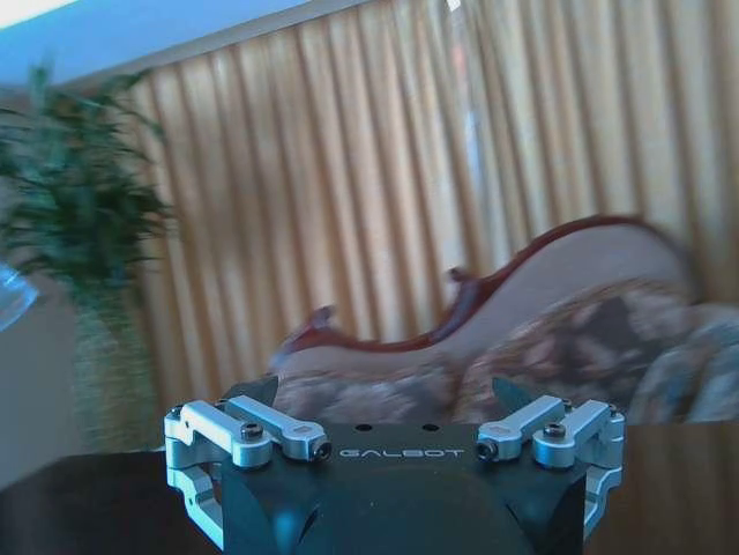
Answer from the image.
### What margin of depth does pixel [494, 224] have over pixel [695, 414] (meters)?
1.23

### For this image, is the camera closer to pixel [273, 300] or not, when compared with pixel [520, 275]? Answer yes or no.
no

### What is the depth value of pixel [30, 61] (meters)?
2.19

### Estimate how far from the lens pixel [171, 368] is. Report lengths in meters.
2.75

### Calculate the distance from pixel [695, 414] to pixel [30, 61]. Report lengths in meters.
2.97

